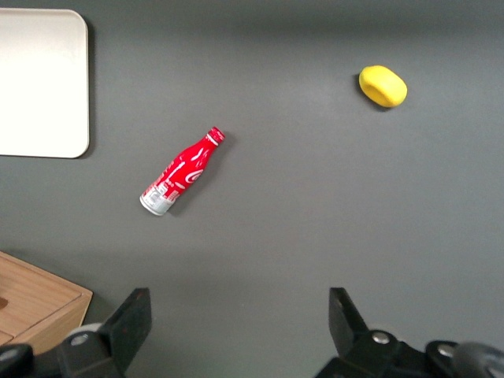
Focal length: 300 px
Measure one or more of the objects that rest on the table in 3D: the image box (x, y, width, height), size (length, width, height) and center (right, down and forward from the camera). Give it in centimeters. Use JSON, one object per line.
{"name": "yellow lemon", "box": [359, 65, 48, 43], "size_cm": [8.6, 5.2, 3.7], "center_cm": [22.5, -17.8, 52.5]}
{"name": "red bottle", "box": [139, 127, 86, 89], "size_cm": [18.5, 5.0, 5.2], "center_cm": [-11.8, -3.4, 54.9]}

